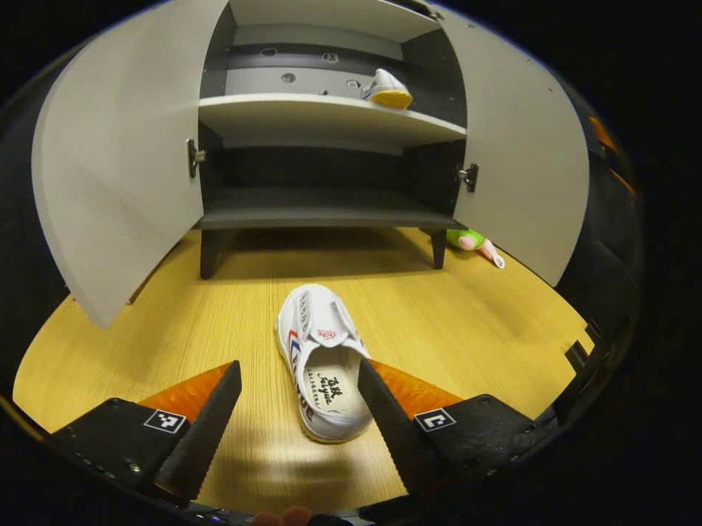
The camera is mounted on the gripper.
[request] Depth to the spot at pixel x=486, y=175, please. Measure in centimetres. Number only.
[reply] 30.9
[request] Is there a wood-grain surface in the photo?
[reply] Yes, the yellowish surface has a wood-grain look.
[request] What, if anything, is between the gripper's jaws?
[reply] The heel end of a white shoe is between the open jaws, but it doesn't look firmly gripped.
[request] Which one is less deep in the scene, the spot at pixel x=156, y=128 or the spot at pixel x=382, y=392?
[reply] spot at pixel x=382, y=392
[request] More than 18 cm between the camera and the shoe cabinet near x=322, y=117? Answer yes or no.
[reply] Yes
[request] Tell me by how much the spot at pixel x=248, y=99 is farther from the camera than the spot at pixel x=132, y=277. Measure in centimetres. Number only.
[reply] 8.5
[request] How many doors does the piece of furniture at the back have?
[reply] It has two doors.
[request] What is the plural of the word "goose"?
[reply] Geese
